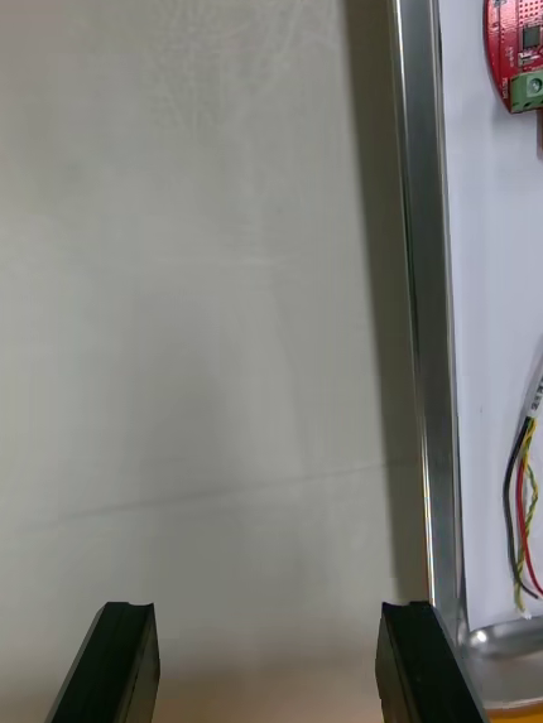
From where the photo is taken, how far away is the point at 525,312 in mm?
193

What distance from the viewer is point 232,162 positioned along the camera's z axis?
6.66 inches

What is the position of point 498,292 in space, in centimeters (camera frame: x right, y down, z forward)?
(8.6, -2.6, 19.0)

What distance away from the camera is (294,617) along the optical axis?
23.3 cm

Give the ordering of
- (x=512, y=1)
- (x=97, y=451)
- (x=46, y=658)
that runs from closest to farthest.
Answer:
1. (x=512, y=1)
2. (x=97, y=451)
3. (x=46, y=658)

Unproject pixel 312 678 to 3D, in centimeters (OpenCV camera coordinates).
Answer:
(2.1, 16.1, 24.7)

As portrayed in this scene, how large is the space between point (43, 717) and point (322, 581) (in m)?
0.156

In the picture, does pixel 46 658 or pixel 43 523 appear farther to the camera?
pixel 46 658

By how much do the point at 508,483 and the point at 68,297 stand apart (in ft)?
0.644

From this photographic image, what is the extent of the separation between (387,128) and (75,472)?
173 millimetres

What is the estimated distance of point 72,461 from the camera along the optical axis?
0.197 m

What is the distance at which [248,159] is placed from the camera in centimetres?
16.9

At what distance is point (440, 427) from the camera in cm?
19.1

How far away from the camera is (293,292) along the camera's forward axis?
0.605ft

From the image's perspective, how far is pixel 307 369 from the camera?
194mm

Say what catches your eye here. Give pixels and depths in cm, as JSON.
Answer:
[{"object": "metal tray", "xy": [419, 287], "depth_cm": 17.3}]

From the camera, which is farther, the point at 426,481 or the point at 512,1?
the point at 426,481

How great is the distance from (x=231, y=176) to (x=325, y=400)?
0.297 ft
